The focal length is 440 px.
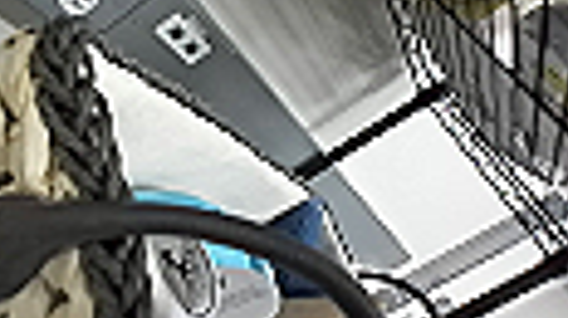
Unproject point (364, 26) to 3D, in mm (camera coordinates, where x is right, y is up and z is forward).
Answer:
(121, 199, 658)

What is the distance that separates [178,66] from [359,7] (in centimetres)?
27.7

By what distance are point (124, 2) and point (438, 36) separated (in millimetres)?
371

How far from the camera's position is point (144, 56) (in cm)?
49.8

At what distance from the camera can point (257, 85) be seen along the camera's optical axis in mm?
609

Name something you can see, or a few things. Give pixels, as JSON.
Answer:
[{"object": "thin dark cable", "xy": [408, 286]}]

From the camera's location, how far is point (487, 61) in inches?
17.73

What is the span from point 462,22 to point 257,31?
0.268 m

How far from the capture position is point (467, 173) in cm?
120.2

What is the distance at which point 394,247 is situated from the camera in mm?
1358

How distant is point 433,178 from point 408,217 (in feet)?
0.658

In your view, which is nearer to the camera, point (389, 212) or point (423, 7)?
point (423, 7)

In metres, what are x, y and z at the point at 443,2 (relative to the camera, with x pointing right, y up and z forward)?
(0.163, 0.161, 0.447)

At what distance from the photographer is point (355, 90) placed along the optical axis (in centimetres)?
76.4

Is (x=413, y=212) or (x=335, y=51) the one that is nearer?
(x=335, y=51)

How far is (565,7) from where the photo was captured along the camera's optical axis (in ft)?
0.963

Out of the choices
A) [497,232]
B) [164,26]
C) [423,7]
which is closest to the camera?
[164,26]

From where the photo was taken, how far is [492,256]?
6.963ft
